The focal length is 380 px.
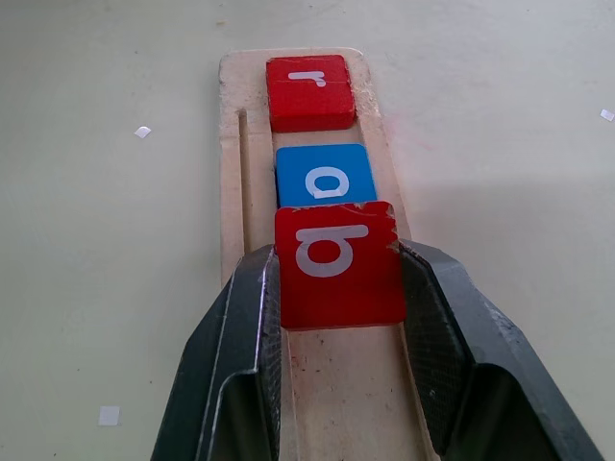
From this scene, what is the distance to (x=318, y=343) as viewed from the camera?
0.355 ft

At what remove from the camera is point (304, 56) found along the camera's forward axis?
0.15 m

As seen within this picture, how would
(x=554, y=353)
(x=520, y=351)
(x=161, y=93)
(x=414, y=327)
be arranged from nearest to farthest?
1. (x=520, y=351)
2. (x=414, y=327)
3. (x=554, y=353)
4. (x=161, y=93)

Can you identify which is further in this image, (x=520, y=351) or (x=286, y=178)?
(x=286, y=178)

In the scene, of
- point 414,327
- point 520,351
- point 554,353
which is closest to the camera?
point 520,351

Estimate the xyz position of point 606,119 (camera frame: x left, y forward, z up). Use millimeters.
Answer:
(-128, 157, 46)

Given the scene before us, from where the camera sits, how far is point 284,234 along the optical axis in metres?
0.10

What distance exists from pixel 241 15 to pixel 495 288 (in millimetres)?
159

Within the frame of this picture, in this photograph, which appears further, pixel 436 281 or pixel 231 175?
pixel 231 175

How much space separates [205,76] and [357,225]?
0.10m

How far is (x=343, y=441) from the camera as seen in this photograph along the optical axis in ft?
0.32

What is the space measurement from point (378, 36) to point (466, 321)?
0.492ft

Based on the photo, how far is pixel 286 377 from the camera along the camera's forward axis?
0.10 metres

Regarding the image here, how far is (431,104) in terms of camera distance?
0.16 metres

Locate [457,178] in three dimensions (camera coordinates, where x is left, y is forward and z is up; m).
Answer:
(-0.058, 0.141, 0.019)

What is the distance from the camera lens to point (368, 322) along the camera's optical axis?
91 millimetres

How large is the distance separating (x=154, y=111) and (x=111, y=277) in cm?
6.9

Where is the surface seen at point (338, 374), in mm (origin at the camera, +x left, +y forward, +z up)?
(-10, 104, -40)

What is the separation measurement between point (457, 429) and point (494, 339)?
0.057 ft

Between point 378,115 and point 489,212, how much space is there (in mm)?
54

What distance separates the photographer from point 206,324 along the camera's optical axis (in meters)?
0.07

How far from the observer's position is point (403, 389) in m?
0.10

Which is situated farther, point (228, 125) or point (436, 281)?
point (228, 125)
